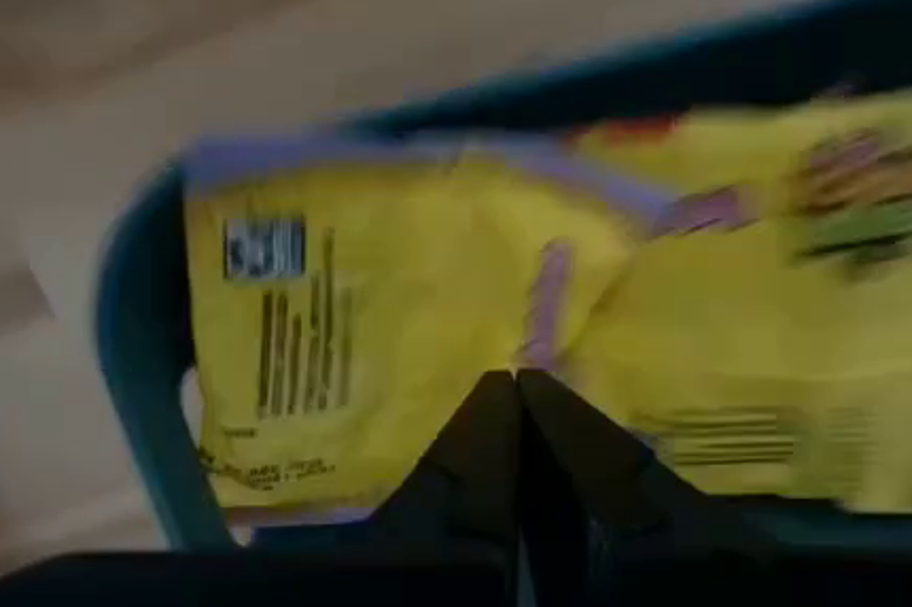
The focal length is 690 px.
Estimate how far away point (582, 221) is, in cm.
11.6
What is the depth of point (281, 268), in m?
0.117
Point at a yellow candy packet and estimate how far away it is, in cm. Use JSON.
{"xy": [787, 351], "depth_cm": 11.6}
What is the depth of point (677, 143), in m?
0.114
